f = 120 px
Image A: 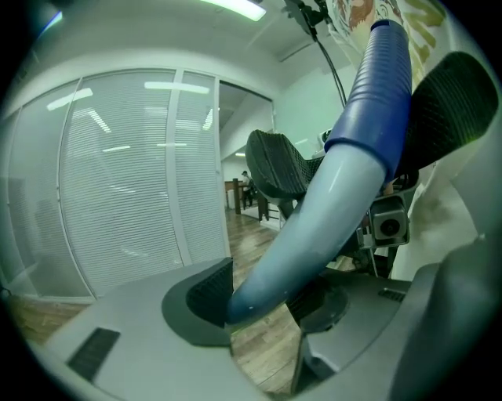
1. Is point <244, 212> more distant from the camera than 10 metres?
No
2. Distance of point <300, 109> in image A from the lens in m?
I'd say 1.29 metres.
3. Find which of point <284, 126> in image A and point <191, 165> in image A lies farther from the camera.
Point <284, 126> in image A, by depth.
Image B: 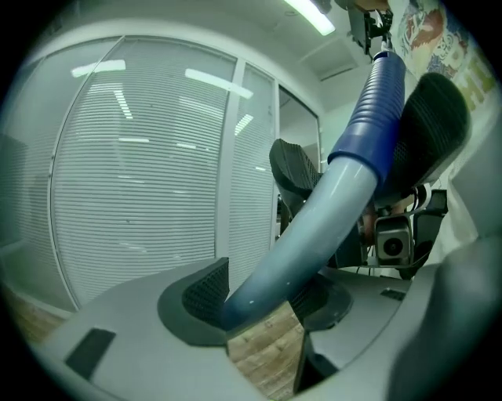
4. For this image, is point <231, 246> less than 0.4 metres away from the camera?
No
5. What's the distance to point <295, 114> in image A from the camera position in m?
Somewhere near 1.37 metres.
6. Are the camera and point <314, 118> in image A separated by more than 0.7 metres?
Yes
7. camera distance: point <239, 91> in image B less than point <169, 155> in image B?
No
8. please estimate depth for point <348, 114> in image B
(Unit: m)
About 1.17 metres.
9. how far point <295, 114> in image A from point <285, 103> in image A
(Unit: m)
That's roughly 0.30 metres.
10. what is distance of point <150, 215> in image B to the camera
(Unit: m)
The camera is 0.55 metres from point <150, 215> in image B.
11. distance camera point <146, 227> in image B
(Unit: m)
Somewhere near 0.53 metres.
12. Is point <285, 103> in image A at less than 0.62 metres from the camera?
No
